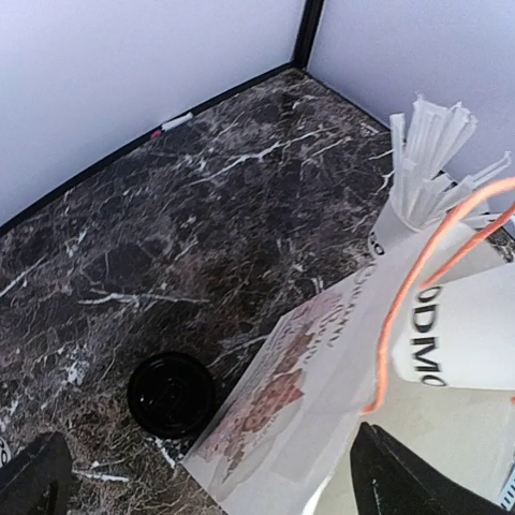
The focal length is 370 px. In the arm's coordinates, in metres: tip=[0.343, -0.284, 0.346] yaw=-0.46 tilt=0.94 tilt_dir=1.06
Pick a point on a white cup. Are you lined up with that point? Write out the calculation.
White cup: pixel (475, 329)
Where the gripper would land if lowered straight down: (194, 452)
Error right in the picture ≈ 0.146 m
Error up in the picture ≈ 0.044 m
Picture right, in the arm's axes = (cos(yaw), sin(yaw)) = (cos(-0.46), sin(-0.46)) = (0.896, -0.444)
Picture up, in the arm's axes = (-sin(yaw), cos(yaw)) = (0.444, 0.896)
Move = error right · picture right + error up · picture up = 0.146 · (0.896, -0.444) + 0.044 · (0.444, 0.896) = (0.150, -0.025) m
New position = tip + move = (0.343, -0.284) + (0.150, -0.025) = (0.493, -0.309) m
Length of the move = √(0.150² + (-0.025)²) = 0.152 m
Lined up (within 0.02 m)? 0.152 ≥ 0.02, so no
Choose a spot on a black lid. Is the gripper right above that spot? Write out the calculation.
Black lid: pixel (171, 394)
Where the gripper would land if lowered straight down: (194, 452)
Error right in the picture ≈ -0.024 m
Error up in the picture ≈ 0.060 m
Picture right, in the arm's axes = (cos(yaw), sin(yaw)) = (cos(-0.46), sin(-0.46)) = (0.896, -0.444)
Picture up, in the arm's axes = (-sin(yaw), cos(yaw)) = (0.444, 0.896)
Move = error right · picture right + error up · picture up = -0.024 · (0.896, -0.444) + 0.060 · (0.444, 0.896) = (0.005, 0.064) m
New position = tip + move = (0.343, -0.284) + (0.005, 0.064) = (0.348, -0.220) m
Length of the move = √(0.005² + 0.064²) = 0.064 m
Lined up (within 0.02 m)? 0.064 ≥ 0.02, so no
